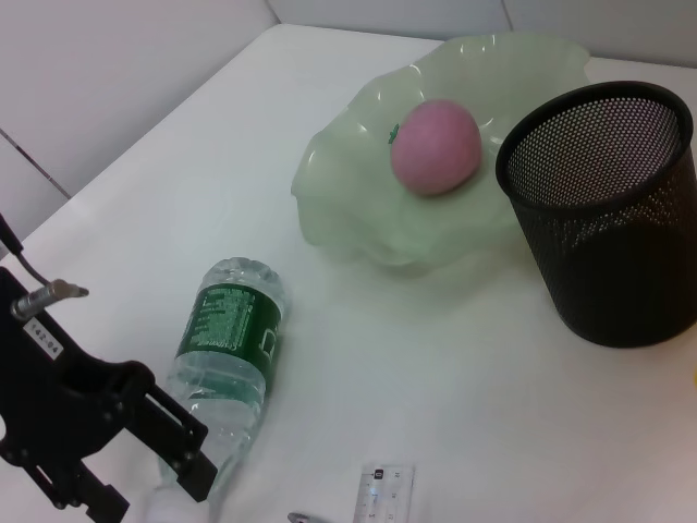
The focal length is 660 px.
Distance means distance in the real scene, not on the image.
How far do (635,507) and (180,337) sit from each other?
346 millimetres

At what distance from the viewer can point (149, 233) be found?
647mm

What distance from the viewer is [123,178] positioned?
0.765m

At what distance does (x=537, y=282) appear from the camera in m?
0.387

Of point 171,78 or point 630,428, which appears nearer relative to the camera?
point 630,428

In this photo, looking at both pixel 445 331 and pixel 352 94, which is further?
pixel 352 94

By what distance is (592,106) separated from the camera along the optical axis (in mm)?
318

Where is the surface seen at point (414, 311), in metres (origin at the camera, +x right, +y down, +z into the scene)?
(0.037, 0.030, 0.417)

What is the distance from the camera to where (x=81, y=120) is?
0.817m

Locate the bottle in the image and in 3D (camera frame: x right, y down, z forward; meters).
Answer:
(232, 348), at (-0.075, 0.051, 0.399)

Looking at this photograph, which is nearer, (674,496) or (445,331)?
(674,496)

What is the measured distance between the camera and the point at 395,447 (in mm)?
357

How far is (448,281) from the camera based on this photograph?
0.421 metres

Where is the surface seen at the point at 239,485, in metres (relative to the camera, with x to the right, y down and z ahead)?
(-0.069, 0.131, 0.390)

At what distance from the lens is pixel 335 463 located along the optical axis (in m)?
0.368

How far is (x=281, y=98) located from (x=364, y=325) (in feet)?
1.207

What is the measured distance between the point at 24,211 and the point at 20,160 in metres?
0.065

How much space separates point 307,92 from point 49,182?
1.203ft
